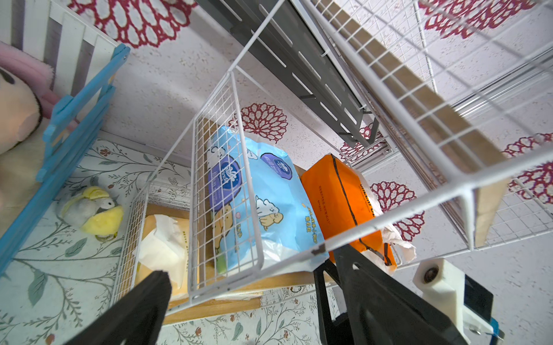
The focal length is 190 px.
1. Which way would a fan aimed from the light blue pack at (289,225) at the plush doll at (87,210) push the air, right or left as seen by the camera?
left
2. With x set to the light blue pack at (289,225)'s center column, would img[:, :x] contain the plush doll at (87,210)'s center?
yes
